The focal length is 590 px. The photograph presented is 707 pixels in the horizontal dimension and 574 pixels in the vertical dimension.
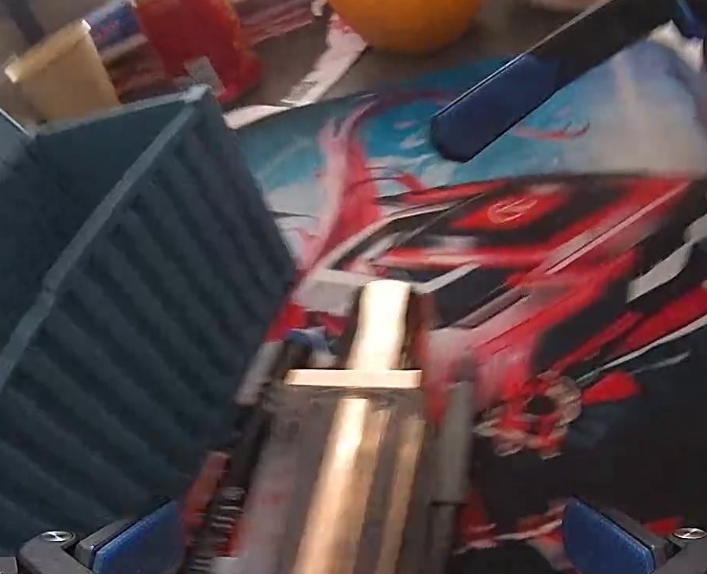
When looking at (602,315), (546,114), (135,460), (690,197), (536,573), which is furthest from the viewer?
(546,114)

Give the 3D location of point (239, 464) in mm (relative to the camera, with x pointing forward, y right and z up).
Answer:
(186, -38, -58)

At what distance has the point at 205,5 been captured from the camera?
1.118ft

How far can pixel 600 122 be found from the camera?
0.262 metres

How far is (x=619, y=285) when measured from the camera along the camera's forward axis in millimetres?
194

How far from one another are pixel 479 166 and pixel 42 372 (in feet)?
0.661

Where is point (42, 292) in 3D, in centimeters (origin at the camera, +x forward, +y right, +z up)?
(13.8, -8.1, 0.1)

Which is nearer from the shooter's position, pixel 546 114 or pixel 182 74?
pixel 546 114

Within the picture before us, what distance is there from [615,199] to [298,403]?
0.509ft

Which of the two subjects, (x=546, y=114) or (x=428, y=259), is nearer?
(x=428, y=259)

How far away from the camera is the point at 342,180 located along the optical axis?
284mm

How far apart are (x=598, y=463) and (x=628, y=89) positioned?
0.212m

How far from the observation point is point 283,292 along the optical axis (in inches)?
9.16

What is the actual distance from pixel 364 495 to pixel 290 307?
4.20 inches

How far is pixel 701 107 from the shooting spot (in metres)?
0.250

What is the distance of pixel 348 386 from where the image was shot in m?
0.157

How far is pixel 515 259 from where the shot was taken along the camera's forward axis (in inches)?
8.51

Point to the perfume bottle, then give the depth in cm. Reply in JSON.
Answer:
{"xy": [355, 491], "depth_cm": 14.0}
